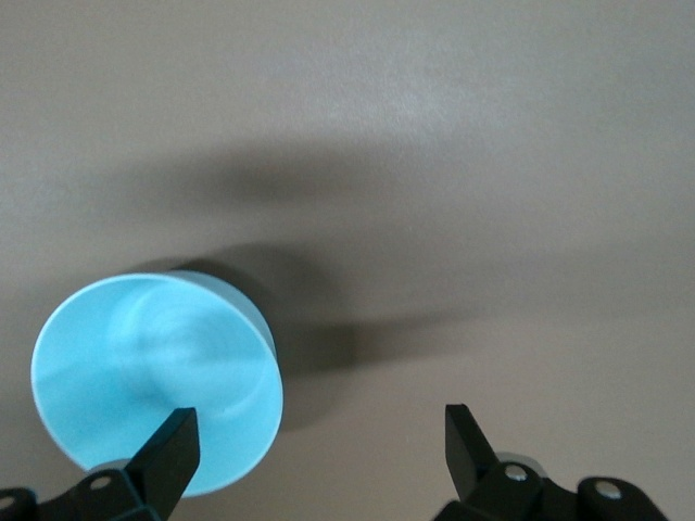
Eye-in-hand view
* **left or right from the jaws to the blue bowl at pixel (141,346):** left
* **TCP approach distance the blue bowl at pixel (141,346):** 85 millimeters
